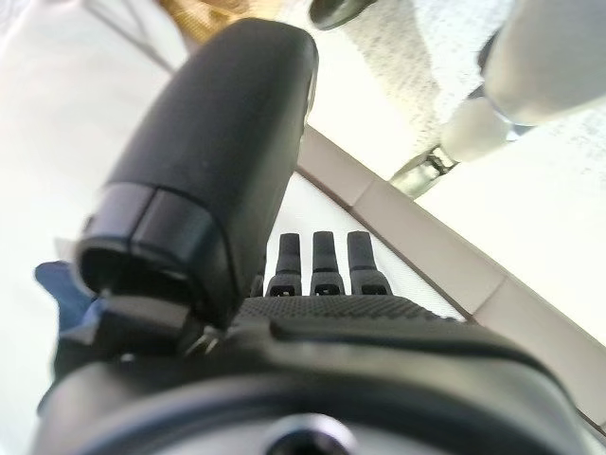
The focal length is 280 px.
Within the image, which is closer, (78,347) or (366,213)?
(78,347)

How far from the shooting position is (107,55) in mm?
484

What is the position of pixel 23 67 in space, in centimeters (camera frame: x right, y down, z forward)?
(-39.3, -24.2, 43.2)

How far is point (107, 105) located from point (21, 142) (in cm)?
13.7

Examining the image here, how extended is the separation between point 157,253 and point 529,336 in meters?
0.656

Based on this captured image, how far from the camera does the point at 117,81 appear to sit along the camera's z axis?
1.542ft

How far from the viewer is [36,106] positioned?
432mm

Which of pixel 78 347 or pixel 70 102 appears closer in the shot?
pixel 78 347

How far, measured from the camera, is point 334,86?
0.876 metres

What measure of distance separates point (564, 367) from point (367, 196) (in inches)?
17.12

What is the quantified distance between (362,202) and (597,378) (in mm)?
490

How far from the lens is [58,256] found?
0.408m

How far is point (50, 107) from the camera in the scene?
0.433 m

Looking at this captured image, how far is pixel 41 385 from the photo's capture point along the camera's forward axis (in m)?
0.431

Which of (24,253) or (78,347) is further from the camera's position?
(24,253)

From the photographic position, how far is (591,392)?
458 millimetres

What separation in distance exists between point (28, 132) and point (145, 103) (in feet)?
0.567

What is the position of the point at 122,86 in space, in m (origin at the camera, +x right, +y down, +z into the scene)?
(-0.257, -0.227, 0.468)

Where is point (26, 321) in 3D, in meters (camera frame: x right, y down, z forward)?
(-0.380, 0.144, 0.425)

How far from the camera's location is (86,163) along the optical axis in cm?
41.4

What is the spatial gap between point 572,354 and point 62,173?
868 millimetres
